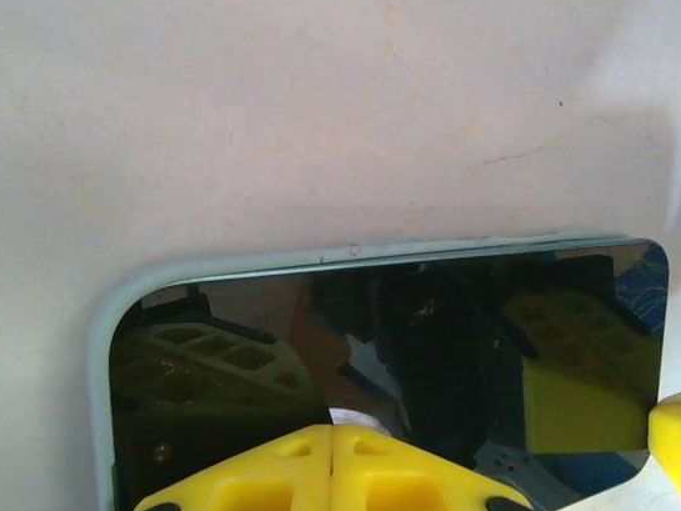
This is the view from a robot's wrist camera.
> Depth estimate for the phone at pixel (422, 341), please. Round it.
11cm
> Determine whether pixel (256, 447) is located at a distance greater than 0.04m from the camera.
Yep
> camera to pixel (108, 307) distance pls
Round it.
8cm
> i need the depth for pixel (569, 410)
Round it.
13cm
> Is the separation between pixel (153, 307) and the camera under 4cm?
Nope
